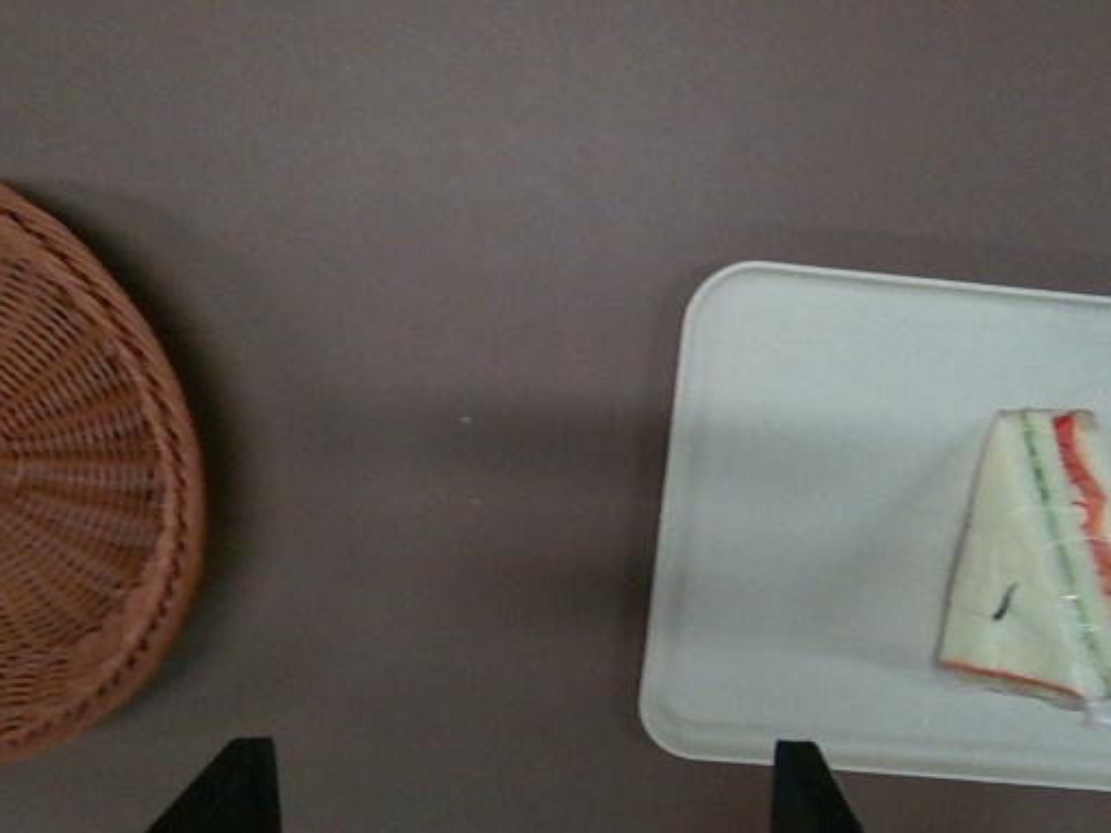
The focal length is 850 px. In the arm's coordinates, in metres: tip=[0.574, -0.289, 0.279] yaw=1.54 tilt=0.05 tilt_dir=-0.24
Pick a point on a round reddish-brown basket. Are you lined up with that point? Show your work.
Round reddish-brown basket: pixel (46, 446)
Going straight down, the gripper lands at: (573, 470)
Offset right in the picture ≈ -0.259 m
Offset up in the picture ≈ 0.017 m
Picture right, in the arm's axes = (cos(yaw), sin(yaw)) = (cos(1.54), sin(1.54)) = (0.031, 1.000)
Picture up, in the arm's axes = (-sin(yaw), cos(yaw)) = (-1.000, 0.031)
Move = offset right * picture right + offset up * picture up = -0.259 * (0.031, 1.000) + 0.017 * (-1.000, 0.031) = (-0.025, -0.258) m
Goal = tip + move = (0.574, -0.289) + (-0.025, -0.258) = (0.549, -0.547) m
Length of the move = sqrt((-0.025)^2 + (-0.258)^2) = 0.259 m
Lined up (within 0.02 m)? 0.259 >= 0.02, so no
